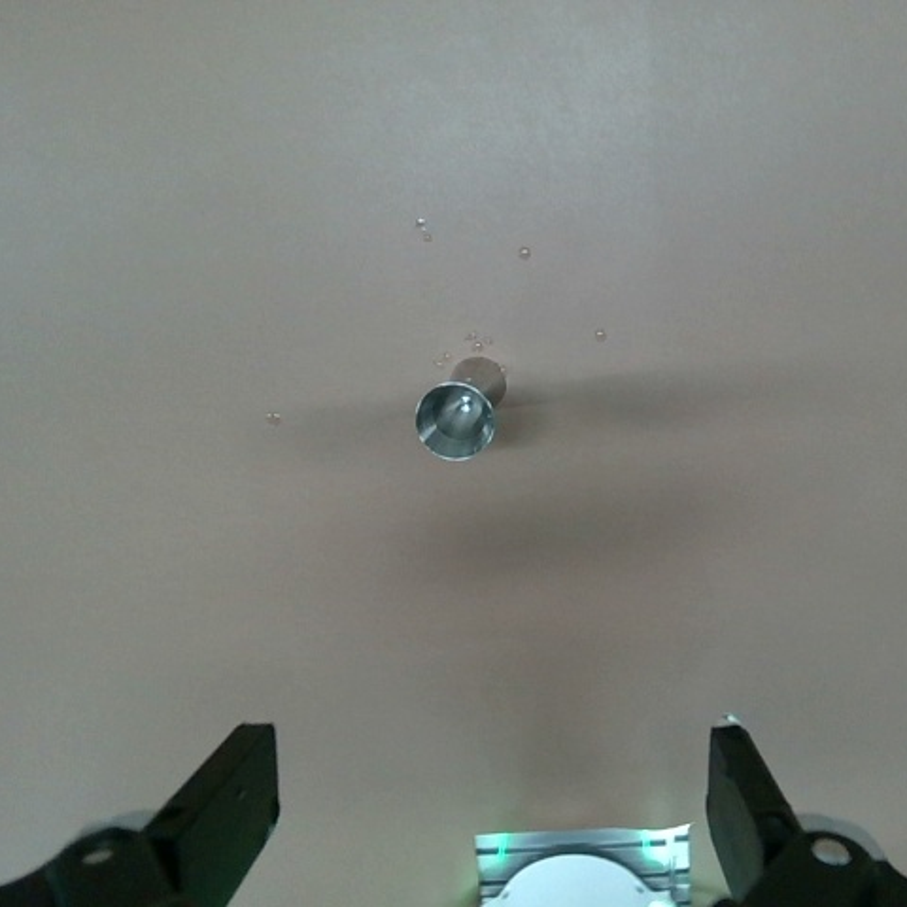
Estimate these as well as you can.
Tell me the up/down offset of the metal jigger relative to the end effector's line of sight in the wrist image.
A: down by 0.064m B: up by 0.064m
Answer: B
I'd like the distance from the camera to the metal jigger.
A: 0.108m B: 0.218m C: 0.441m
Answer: C
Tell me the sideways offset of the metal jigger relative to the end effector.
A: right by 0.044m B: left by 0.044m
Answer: B
